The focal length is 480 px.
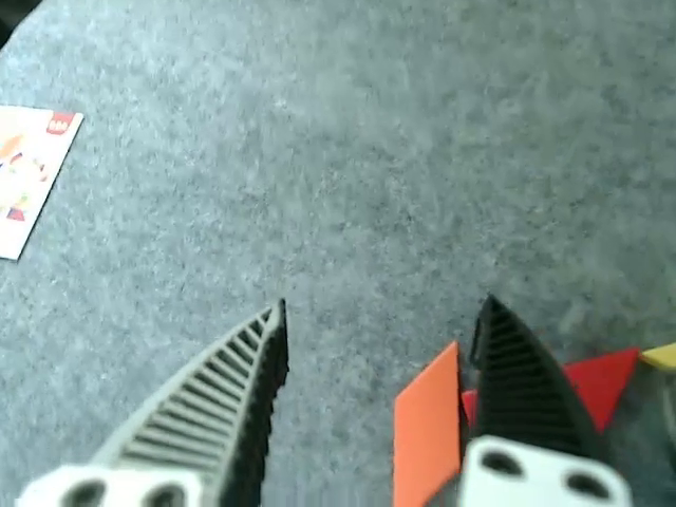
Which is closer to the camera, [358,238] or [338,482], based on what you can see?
[338,482]

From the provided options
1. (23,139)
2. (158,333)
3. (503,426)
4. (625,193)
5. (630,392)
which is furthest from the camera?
(23,139)

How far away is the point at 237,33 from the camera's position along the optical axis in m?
0.30

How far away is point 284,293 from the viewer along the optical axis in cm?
23.0

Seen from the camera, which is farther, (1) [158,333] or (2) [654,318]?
(1) [158,333]

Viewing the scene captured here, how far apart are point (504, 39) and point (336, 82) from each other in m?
0.09

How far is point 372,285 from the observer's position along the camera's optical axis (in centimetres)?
22.1

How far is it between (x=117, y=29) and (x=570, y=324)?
32.9 cm

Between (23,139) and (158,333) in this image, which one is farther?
(23,139)

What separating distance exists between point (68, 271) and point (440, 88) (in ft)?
0.73

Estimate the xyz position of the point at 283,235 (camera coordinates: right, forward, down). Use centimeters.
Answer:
(-2.7, 24.1, -1.0)

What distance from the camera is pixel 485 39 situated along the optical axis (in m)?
0.25

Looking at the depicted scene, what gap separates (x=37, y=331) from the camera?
0.830ft

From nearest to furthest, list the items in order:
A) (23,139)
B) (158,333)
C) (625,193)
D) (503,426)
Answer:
(503,426), (625,193), (158,333), (23,139)

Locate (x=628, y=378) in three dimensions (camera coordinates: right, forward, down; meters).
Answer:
(0.112, 0.183, 0.047)

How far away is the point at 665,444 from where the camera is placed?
176mm

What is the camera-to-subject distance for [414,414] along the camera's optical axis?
7.68 inches

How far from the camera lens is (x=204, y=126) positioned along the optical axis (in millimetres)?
278

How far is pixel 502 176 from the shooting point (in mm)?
225

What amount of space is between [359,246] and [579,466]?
0.533ft

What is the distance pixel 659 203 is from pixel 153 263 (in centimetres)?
24.2

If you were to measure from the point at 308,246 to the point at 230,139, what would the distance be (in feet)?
0.27

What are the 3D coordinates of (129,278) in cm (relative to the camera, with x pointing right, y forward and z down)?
(-10.9, 25.3, 1.2)
